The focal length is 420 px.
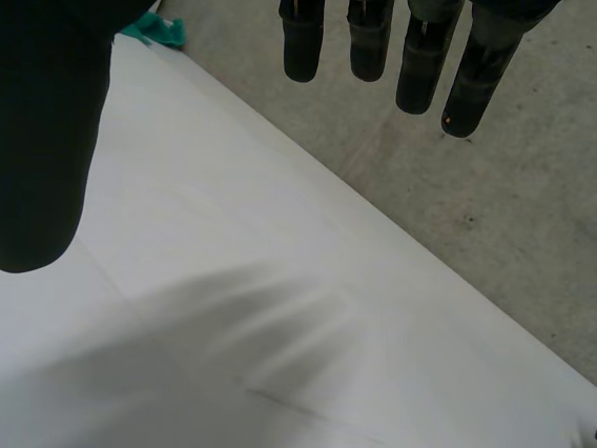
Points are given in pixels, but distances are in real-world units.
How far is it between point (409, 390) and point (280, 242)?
14.8 cm

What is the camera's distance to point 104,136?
1.061ft

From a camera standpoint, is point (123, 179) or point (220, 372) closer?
point (220, 372)

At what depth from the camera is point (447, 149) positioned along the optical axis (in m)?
0.64

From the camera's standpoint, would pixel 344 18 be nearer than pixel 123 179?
No

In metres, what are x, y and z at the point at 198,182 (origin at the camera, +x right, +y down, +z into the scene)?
(-0.086, -0.035, 0.352)

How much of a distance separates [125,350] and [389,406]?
0.16 m

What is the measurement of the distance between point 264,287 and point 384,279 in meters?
0.18

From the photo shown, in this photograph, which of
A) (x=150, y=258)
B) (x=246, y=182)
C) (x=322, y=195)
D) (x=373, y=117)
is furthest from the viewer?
(x=373, y=117)

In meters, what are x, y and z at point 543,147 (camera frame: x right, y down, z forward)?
(0.340, -0.106, 0.580)

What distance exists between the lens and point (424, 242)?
0.66m

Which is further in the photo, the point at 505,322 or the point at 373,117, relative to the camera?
the point at 373,117

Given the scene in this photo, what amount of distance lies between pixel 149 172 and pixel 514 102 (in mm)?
522

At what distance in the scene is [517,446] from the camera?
0.29 m

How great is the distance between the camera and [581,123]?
558 millimetres

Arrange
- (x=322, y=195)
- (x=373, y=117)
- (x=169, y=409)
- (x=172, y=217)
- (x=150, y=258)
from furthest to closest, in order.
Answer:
(x=373, y=117) → (x=322, y=195) → (x=172, y=217) → (x=150, y=258) → (x=169, y=409)

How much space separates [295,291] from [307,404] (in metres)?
0.10

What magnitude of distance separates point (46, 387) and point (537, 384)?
45.4cm

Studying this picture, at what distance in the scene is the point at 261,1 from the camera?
0.78 meters

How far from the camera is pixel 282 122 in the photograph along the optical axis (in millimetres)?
775

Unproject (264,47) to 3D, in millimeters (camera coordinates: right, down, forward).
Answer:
(-65, -335, 786)

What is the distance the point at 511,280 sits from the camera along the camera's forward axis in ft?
1.99

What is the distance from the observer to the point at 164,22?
0.82 meters
